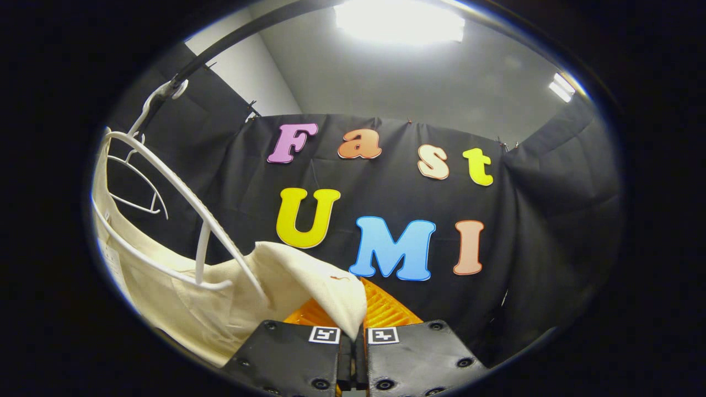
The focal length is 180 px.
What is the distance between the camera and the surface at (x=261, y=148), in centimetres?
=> Approximately 92.0 centimetres
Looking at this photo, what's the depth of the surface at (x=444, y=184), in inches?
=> Approximately 29.7 inches
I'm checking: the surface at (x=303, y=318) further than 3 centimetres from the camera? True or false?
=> True
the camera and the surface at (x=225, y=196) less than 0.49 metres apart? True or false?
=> False
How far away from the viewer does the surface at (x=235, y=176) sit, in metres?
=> Approximately 0.846 metres
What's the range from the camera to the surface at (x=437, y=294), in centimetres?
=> Approximately 58.1 centimetres
